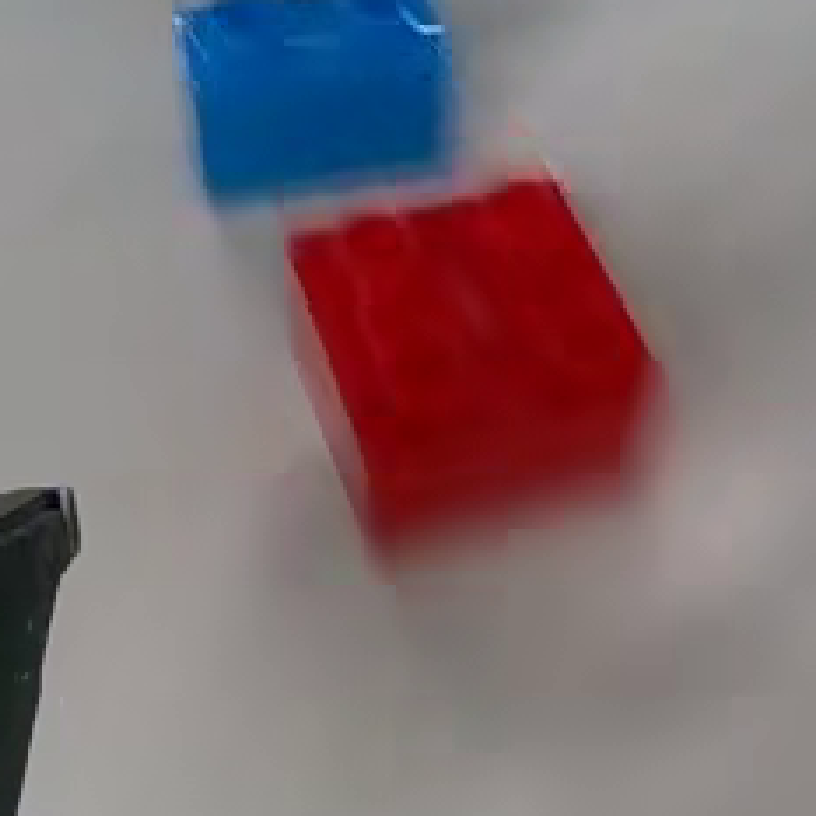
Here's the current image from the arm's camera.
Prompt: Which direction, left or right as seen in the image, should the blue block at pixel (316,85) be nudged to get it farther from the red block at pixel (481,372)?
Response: Left

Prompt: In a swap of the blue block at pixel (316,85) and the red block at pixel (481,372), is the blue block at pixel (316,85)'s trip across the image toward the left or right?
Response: Right

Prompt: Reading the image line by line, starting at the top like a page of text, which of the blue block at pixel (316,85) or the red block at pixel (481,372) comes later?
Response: The red block

